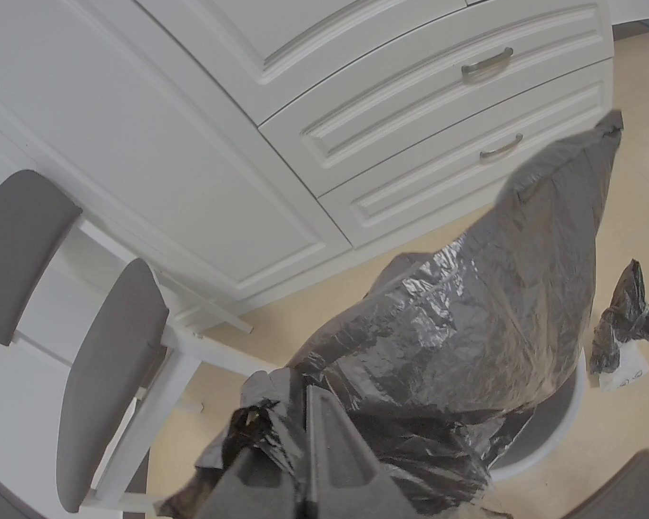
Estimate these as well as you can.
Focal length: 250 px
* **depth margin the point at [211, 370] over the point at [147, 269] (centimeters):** 37.4
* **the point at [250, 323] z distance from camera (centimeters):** 78.3
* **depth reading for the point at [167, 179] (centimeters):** 40.5
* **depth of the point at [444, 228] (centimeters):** 59.9
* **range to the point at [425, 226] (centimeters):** 59.6
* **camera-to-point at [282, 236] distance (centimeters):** 56.1
